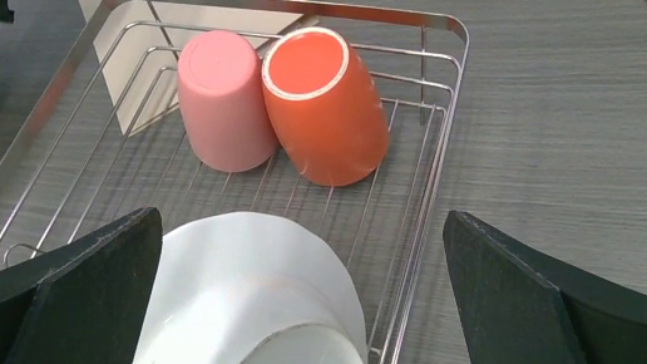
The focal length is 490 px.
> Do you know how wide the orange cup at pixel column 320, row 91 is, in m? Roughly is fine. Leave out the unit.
0.07
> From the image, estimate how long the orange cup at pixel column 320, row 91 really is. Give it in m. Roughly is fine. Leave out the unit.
0.12
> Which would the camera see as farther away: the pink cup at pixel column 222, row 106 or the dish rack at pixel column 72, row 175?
dish rack
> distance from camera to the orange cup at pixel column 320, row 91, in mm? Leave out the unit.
299
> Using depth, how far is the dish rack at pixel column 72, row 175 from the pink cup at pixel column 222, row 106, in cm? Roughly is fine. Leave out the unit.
25
